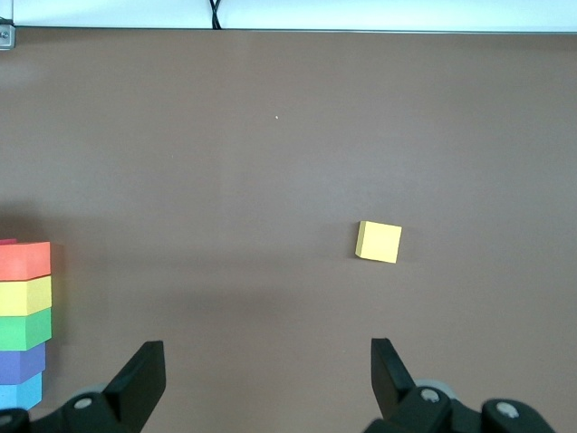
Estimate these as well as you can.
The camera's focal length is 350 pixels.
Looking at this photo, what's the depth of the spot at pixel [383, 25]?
63.4 centimeters
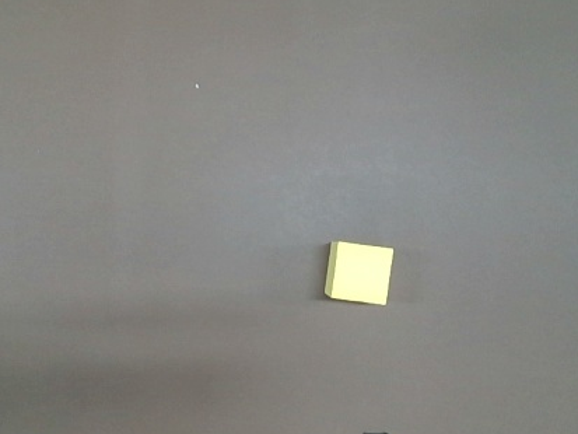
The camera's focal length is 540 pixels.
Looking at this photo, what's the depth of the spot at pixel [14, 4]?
64.3 centimeters
